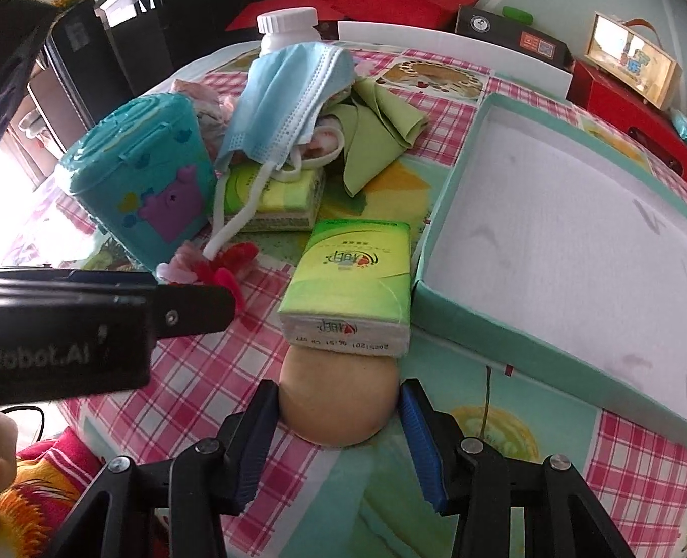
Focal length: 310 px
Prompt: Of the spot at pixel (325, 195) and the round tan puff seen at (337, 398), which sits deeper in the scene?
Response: the spot at pixel (325, 195)

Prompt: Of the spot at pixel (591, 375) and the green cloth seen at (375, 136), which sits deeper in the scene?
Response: the green cloth seen at (375, 136)

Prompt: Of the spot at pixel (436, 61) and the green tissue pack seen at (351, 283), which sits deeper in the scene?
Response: the spot at pixel (436, 61)

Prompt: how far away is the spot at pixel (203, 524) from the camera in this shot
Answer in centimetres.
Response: roughly 4.3 cm

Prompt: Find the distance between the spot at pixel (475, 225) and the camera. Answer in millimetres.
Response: roughly 164 mm

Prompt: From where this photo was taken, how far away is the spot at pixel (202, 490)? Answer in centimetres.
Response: roughly 5.3 cm

